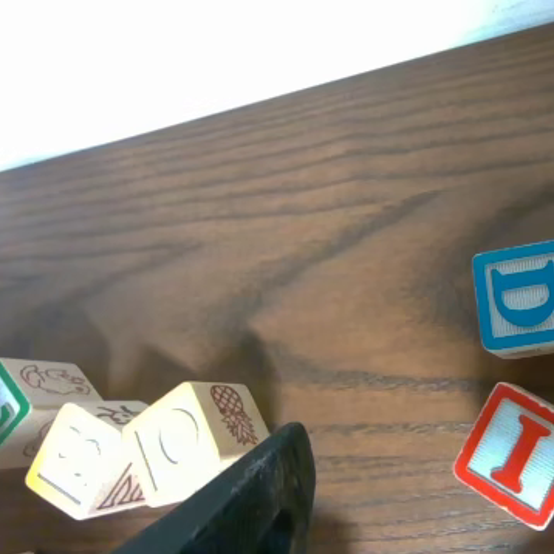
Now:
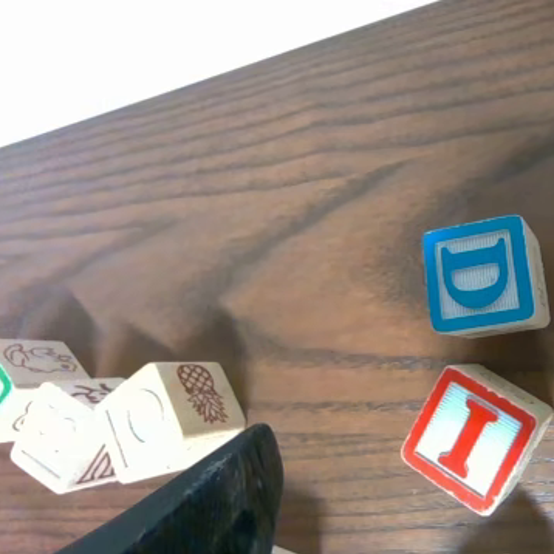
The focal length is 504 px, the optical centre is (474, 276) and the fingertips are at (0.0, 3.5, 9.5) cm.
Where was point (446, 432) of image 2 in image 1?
[498, 448]
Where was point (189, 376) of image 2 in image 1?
[221, 397]
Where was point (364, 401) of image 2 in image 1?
[399, 423]
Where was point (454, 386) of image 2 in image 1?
[505, 401]
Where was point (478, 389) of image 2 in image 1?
[531, 404]
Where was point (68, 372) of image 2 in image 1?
[83, 394]
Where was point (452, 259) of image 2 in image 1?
[502, 280]
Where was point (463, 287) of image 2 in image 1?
[513, 306]
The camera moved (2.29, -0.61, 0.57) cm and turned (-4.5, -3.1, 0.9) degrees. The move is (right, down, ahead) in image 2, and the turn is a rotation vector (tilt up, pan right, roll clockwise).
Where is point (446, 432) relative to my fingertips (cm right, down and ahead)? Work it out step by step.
Same point in image 1: (498, 448)
Lens distortion: small
Without the rotation = (498, 448) rotated by (4.5, 3.1, -0.9) degrees = (527, 405)
Parallax in x = 527 − 446 = 81 px
Pixels from centre = 527 − 474 = 53 px
Depth = (focal length × move right − pixels from centre × move ahead) ÷ parallax = (504 × 2.29 − 53 × 0.57) ÷ 81 = (1154.16 − 30.21) ÷ 81 = 1123.95 ÷ 81 = 13.9 cm
Right of the camera = (x − centre x) × depth ÷ focal length = (446 − 474) × 13.9 ÷ 504 = -0.8 cm
Down from the camera = (y − centre y) × depth ÷ focal length = (432 − 276) × 13.9 ÷ 504 = 4.3 cm
Offset = (right, down, depth) − fingertips = (-0.8, 4.3, 13.9) − (0.0, 3.5, 9.5) = (-0.8, 0.8, 4.4) cm
If I closed now, would that point be between the fingertips? no
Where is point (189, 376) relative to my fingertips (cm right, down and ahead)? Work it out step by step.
Same point in image 1: (221, 397)
Lens distortion: small
Without the rotation = (221, 397) rotated by (4.5, 3.1, -0.9) degrees = (259, 357)
Parallax in x = 259 − 189 = 70 px
Pixels from centre = 259 − 474 = -215 px
Depth = (focal length × move right − pixels from centre × move ahead) ÷ parallax = (504 × 2.29 − (-215) × 0.57) ÷ 70 = (1154.16 − (-122.55)) ÷ 70 = 1276.71 ÷ 70 = 18.2 cm
Right of the camera = (x − centre x) × depth ÷ focal length = (189 − 474) × 18.2 ÷ 504 = -10.3 cm
Down from the camera = (y − centre y) × depth ÷ focal length = (376 − 276) × 18.2 ÷ 504 = 3.6 cm
Offset = (right, down, depth) − fingertips = (-10.3, 3.6, 18.2) − (0.0, 3.5, 9.5) = (-10.3, 0.1, 8.7) cm
If I closed now, would that point be between the fingertips? no
